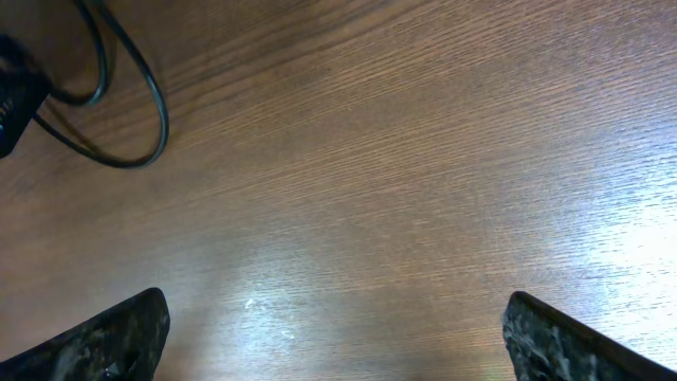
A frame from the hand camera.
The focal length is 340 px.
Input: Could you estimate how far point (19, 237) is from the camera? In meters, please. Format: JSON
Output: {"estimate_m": 0.400}
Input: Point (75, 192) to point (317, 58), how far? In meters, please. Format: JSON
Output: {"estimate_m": 0.293}
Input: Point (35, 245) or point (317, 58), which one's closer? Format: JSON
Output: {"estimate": "point (317, 58)"}
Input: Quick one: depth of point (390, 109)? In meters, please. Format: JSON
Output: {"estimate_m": 0.228}
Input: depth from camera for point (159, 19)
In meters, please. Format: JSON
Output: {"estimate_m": 0.258}
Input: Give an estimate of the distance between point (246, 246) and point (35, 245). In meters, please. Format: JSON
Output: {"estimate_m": 0.288}
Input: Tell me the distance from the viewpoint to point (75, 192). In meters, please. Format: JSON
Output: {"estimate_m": 0.347}
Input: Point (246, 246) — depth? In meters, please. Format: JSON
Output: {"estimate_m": 0.301}
